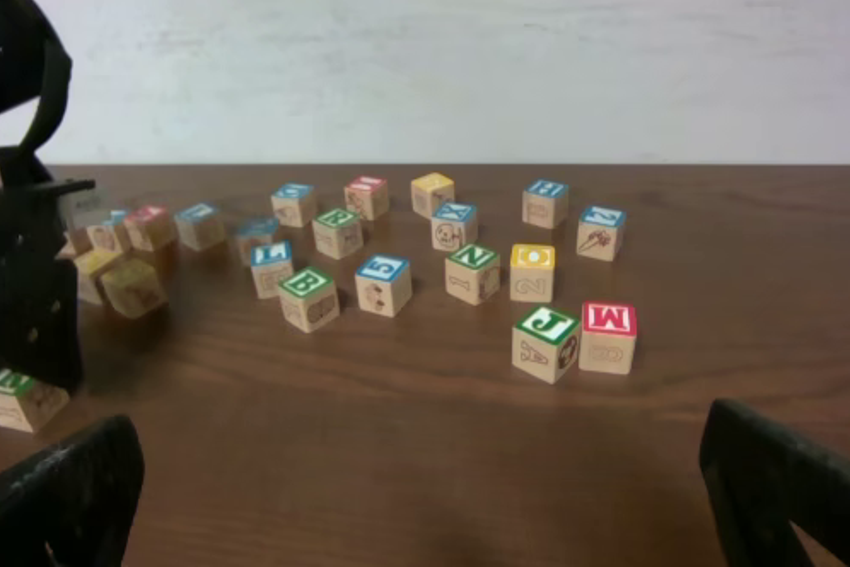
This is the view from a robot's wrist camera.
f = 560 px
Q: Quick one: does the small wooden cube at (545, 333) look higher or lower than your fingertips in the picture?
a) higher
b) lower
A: a
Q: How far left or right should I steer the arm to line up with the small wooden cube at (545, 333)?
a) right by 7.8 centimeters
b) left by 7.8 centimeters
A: a
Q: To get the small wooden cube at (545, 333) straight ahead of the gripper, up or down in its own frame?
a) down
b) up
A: a
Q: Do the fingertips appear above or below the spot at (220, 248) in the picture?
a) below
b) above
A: a
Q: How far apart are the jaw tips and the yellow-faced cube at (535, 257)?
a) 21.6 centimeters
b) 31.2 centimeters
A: b
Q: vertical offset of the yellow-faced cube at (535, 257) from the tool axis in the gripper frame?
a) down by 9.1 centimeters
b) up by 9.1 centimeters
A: a
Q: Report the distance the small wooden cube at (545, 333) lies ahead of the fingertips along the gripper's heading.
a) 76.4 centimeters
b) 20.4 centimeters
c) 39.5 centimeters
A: b
